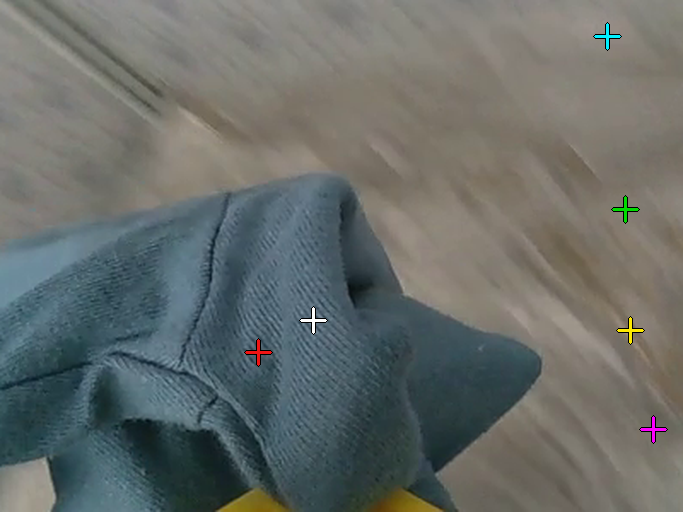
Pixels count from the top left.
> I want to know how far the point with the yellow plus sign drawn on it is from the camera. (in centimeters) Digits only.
36.8
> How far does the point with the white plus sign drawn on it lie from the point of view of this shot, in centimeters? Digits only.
8.3
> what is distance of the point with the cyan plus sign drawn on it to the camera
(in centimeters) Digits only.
46.3
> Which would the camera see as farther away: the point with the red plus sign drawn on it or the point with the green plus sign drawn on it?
point with the green plus sign drawn on it
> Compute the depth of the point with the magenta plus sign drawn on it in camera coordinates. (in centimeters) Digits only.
34.0
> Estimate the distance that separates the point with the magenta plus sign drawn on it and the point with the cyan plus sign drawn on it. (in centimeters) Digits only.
26.8
